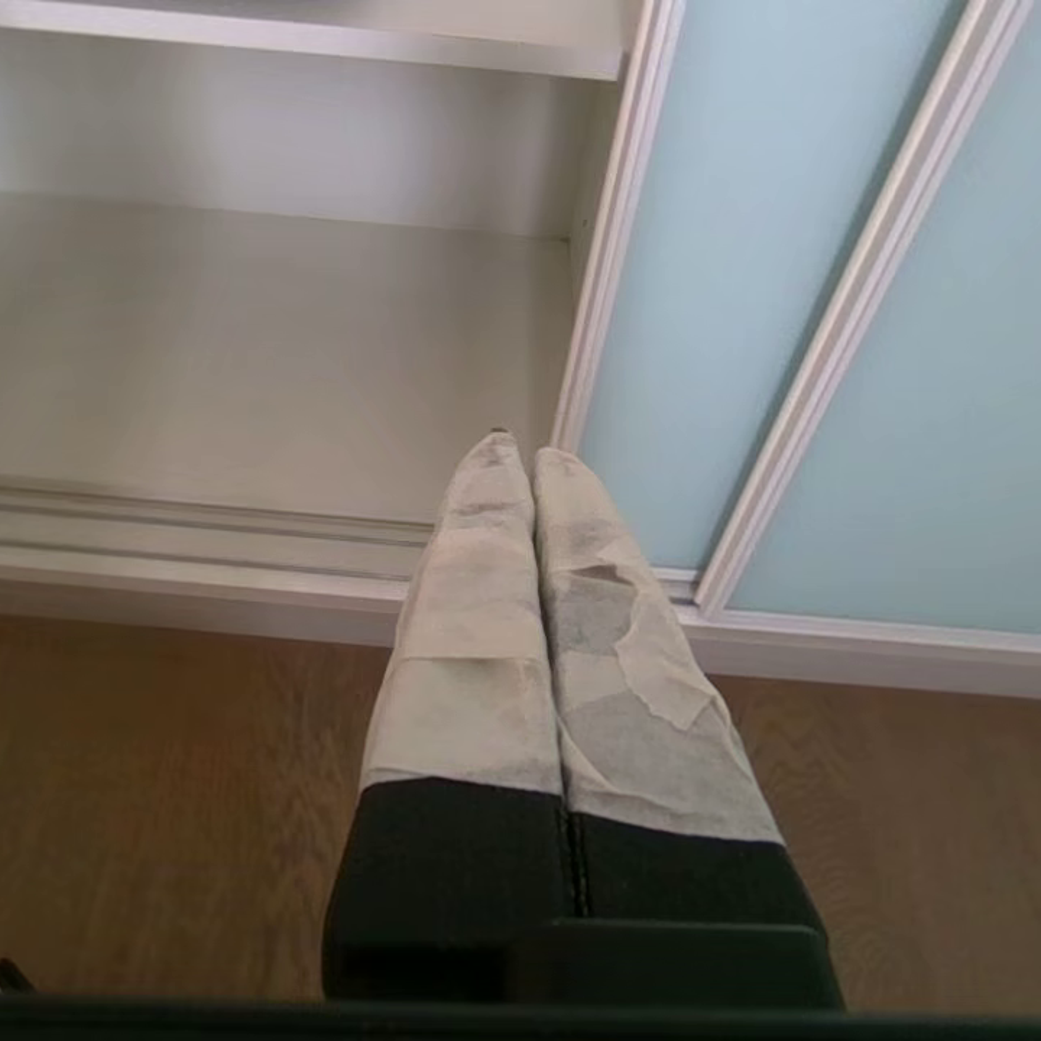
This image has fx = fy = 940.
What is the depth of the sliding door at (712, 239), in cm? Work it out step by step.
Actual size ≈ 13.3 cm
Edge pixels: (640, 206), (825, 291)
Apparent size = sqrt((825 - 640)^2 + (291 - 206)^2) = 204 px
Distance from the camera = focal length * actual size / apparent size = 940 * 13.3 / 204 = 61.3 cm
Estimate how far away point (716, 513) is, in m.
0.77
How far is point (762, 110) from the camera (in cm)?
50.9
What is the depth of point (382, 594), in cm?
81.8
